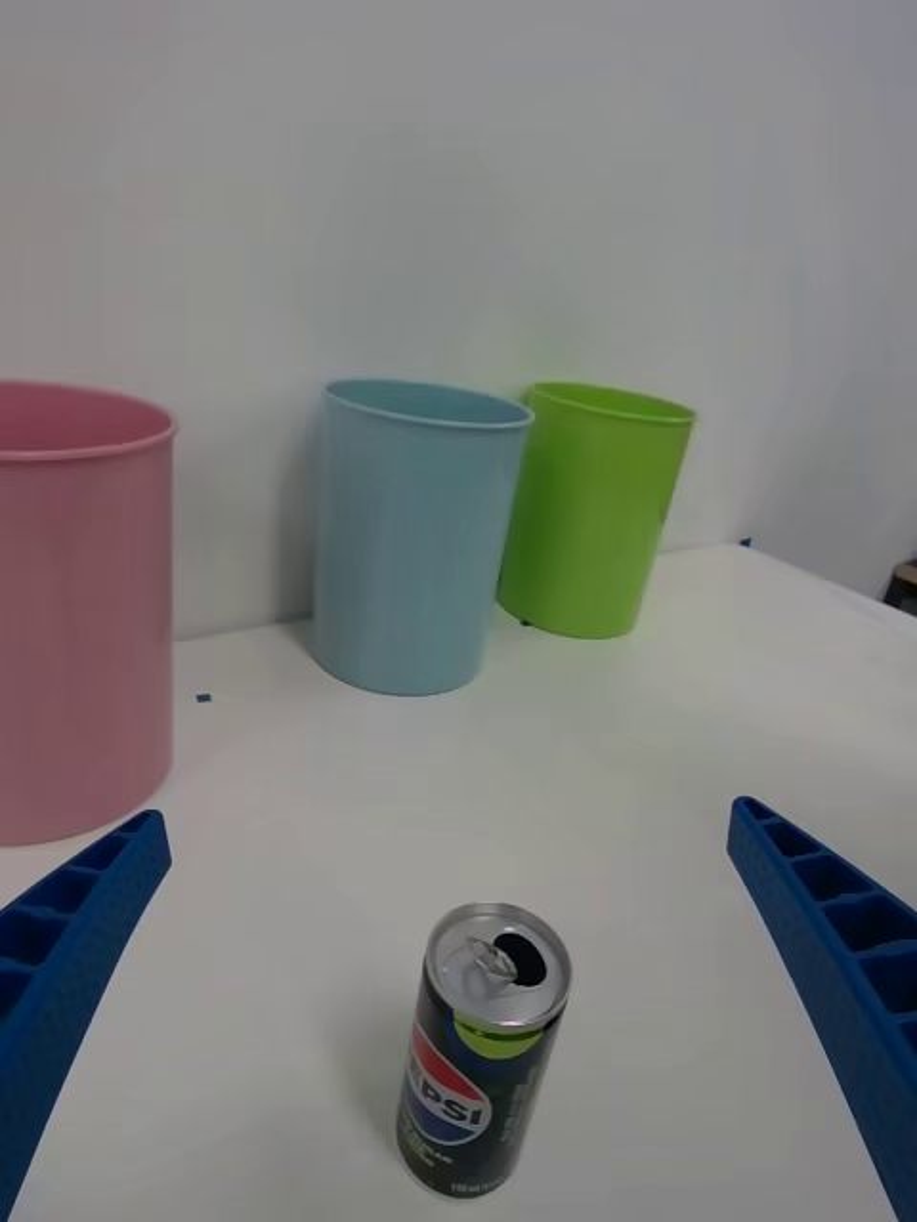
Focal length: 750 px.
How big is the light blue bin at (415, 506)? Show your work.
True span ≈ 26.6 cm
Edges: (371, 690), (432, 385)
Span in pixels = √((432 − 371)² + (690 − 385)²) = 311 px
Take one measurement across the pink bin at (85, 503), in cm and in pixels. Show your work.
True span ≈ 26.3 cm
Edges: (87, 390), (87, 829)
Span in pixels = 829 − 390 = 439 px
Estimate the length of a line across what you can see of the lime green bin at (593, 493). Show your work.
True span ≈ 26.1 cm
Edges: (565, 632), (613, 391)
Span in pixels = √((613 − 565)² + (632 − 391)²) = 246 px
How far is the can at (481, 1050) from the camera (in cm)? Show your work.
True span ≈ 4.8 cm
Edges: (412, 1039), (546, 1062)
Span in pixels = √((546 − 412)² + (1062 − 1039)²) = 136 px
Distance = focal length × true span ÷ span in pixels = 750 × 4.8 ÷ 136 = 26.5 cm
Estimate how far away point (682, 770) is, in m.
0.57
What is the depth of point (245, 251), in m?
0.54
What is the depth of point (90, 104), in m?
0.45
